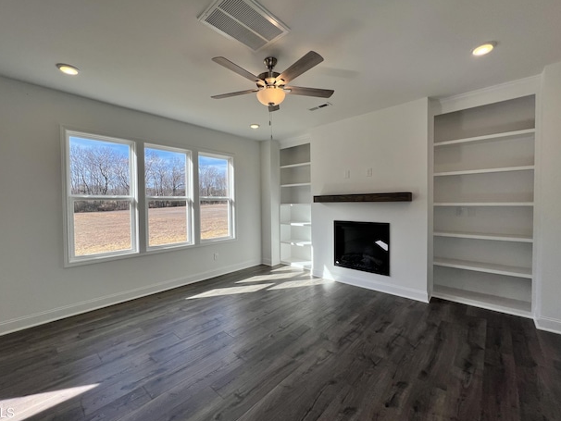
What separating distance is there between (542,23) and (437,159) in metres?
1.88

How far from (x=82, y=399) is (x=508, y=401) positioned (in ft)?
9.67

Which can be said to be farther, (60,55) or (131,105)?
(131,105)

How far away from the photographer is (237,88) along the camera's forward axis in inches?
110

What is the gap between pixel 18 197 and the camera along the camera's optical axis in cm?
259

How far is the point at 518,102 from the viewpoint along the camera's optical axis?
10.0 feet

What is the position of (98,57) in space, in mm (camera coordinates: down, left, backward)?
(-1381, 1649, -2187)

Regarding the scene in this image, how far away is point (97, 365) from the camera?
206cm

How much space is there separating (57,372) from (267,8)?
3220mm

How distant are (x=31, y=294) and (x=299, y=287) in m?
3.33

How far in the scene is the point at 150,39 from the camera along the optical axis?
6.39ft

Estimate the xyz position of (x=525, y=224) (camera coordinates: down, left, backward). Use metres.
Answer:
(0.17, -3.01, -3.06)

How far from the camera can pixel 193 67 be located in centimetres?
235

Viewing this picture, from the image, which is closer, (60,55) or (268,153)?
(60,55)

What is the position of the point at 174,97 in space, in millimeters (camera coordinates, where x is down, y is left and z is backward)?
(-1411, 1331, -3038)

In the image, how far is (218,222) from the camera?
15.4 ft

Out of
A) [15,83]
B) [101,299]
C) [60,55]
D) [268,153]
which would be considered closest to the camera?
[60,55]

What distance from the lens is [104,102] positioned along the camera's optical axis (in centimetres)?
318

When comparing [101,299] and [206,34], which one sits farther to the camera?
[101,299]

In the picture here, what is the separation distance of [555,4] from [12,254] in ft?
16.8

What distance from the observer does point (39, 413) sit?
158 cm

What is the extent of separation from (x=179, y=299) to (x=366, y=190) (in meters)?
3.20

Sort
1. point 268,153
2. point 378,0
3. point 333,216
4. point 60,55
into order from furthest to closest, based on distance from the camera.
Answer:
point 268,153
point 333,216
point 60,55
point 378,0
